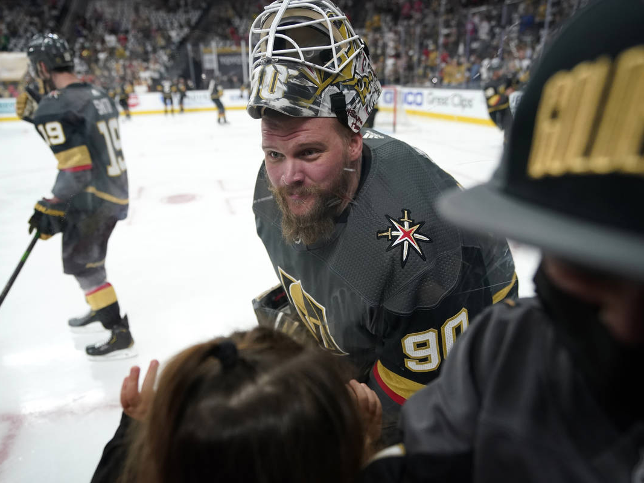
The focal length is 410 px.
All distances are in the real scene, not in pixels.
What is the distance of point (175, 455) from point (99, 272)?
1978 mm

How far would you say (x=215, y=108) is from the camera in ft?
46.2

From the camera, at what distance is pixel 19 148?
7541mm

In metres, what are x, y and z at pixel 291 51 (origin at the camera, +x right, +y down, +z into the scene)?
(-0.07, -0.44, 0.95)

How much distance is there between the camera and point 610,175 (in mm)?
267

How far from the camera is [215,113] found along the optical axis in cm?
1316

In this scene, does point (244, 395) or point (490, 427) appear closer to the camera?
point (490, 427)

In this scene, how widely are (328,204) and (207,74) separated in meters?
15.3

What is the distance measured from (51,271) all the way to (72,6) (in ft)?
68.0

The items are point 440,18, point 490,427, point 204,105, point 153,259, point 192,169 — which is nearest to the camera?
point 490,427

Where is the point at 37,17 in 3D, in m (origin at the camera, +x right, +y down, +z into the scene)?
(-12.23, -9.63, 17.59)

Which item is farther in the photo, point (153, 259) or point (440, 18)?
point (440, 18)

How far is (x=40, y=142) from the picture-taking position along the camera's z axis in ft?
25.7

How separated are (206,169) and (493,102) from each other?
3.73 meters

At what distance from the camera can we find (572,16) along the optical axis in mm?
334

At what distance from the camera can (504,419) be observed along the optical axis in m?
0.39

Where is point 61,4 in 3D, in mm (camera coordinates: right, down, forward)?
(-11714, -10666, 18455)

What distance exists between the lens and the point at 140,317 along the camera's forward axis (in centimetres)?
248

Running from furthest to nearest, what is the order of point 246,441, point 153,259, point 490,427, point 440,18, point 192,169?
point 440,18, point 192,169, point 153,259, point 246,441, point 490,427

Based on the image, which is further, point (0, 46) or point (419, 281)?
point (0, 46)

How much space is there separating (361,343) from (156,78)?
16.0 m

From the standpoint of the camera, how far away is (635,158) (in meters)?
0.25

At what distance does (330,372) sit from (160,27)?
22.0 meters
